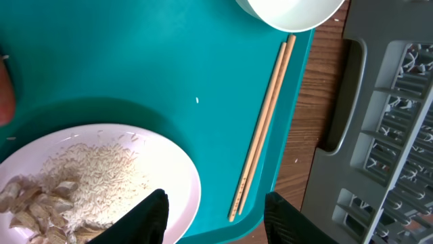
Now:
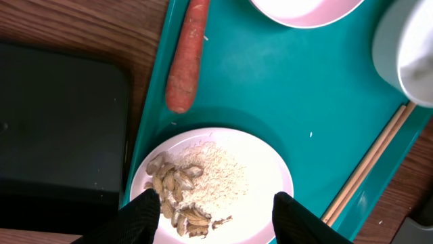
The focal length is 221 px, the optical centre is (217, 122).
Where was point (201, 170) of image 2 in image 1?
[75, 182]
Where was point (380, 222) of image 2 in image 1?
[296, 160]
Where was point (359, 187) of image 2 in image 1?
[267, 137]
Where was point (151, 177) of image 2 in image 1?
[10, 213]
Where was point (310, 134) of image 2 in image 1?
[197, 99]
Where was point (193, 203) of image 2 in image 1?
[83, 220]
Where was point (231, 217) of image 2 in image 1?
hidden
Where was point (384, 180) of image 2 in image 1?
[286, 123]
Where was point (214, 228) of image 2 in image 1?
hidden
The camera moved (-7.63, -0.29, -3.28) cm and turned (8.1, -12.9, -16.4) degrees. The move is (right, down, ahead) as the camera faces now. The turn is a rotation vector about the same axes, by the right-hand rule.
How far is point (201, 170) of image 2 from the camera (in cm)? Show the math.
Same point in image 1: (75, 182)
Lens distortion: small
Corrected for the turn = (75, 182) rotated by (-8.1, 12.9, 16.4) degrees = (119, 174)
Shift in x = 119 − 201 = -82 px
Pixels from centre = 119 − 217 = -98 px
Depth = (focal length × move right − pixels from centre × move ahead) / shift = (221 × (-7.63) − (-98) × (-3.28)) / (-82) = (-1686.23 − 321.44) / (-82) = -2007.67 / (-82) = 24.5 cm
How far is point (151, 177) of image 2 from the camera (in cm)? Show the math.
Same point in image 1: (10, 213)
Lens distortion: small
Corrected for the turn = (10, 213) rotated by (-8.1, 12.9, 16.4) degrees = (63, 183)
Shift in x = 63 − 151 = -88 px
Pixels from centre = 63 − 217 = -154 px
Depth = (focal length × move right − pixels from centre × move ahead) / shift = (221 × (-7.63) − (-154) × (-3.28)) / (-88) = (-1686.23 − 505.12) / (-88) = -2191.35 / (-88) = 24.9 cm
